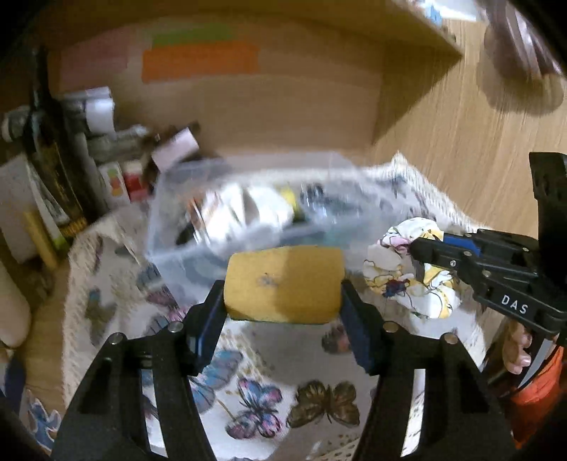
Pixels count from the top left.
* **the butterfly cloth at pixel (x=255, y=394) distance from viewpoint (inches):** 5
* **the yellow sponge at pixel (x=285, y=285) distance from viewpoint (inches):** 4
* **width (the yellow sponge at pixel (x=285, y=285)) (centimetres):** 4
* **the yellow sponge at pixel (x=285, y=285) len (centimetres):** 6
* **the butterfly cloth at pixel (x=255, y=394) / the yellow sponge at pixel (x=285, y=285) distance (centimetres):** 10
